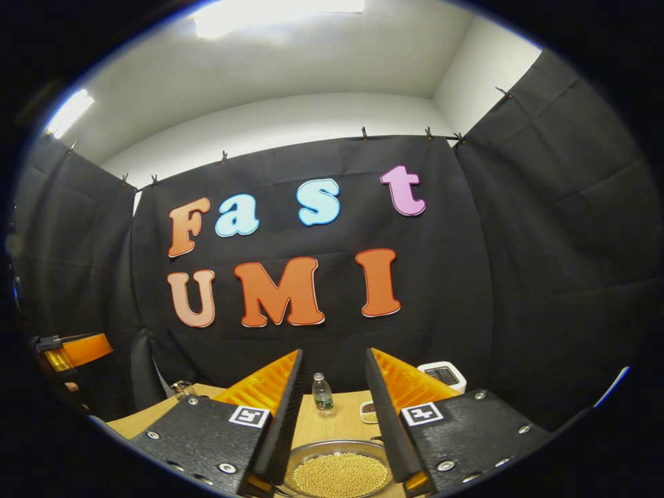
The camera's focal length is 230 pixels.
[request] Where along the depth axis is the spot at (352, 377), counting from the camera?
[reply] about 76.8 centimetres
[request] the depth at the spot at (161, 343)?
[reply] about 75.9 centimetres
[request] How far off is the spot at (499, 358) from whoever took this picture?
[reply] about 66.6 centimetres
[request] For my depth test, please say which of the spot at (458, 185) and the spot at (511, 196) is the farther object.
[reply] the spot at (458, 185)
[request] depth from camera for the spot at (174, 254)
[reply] about 86.7 centimetres
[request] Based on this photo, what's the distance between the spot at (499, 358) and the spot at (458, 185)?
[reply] about 99.3 centimetres
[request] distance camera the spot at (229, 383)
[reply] about 76.9 centimetres
